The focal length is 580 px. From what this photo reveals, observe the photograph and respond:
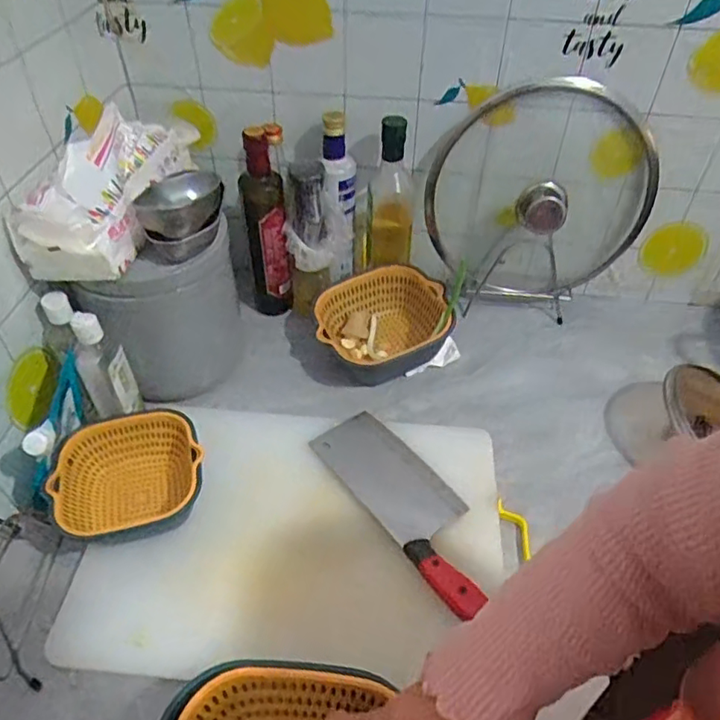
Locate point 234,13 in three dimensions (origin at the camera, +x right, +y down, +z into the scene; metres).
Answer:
(-0.150, -0.414, 0.700)

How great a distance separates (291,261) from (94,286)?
274mm

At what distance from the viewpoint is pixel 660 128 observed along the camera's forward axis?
30.61 inches

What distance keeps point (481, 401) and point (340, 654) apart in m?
0.374

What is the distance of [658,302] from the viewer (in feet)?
3.155

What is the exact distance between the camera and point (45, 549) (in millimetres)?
637

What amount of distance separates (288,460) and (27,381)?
12.15 inches

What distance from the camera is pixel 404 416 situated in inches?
29.92

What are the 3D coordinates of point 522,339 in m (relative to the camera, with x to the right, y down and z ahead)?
(0.247, -0.031, 0.891)

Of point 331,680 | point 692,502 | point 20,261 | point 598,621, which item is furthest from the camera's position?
point 20,261

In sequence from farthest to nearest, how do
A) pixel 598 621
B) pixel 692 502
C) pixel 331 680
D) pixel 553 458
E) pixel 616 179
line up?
1. pixel 616 179
2. pixel 553 458
3. pixel 331 680
4. pixel 598 621
5. pixel 692 502

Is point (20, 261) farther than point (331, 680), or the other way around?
point (20, 261)

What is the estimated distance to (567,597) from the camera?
35.6 cm

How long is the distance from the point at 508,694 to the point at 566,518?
0.355 meters

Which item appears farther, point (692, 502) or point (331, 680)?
point (331, 680)

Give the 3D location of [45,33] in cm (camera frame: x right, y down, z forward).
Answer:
(-33.3, -34.6, 61.9)

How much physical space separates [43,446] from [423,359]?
0.482m

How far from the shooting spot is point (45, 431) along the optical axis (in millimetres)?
569

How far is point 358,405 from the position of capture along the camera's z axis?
0.757 metres

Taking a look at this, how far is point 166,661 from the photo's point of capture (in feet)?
1.816

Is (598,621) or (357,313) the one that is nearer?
(598,621)

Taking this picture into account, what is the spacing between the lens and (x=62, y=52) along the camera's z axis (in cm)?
65.2

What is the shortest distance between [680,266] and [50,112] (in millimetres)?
898
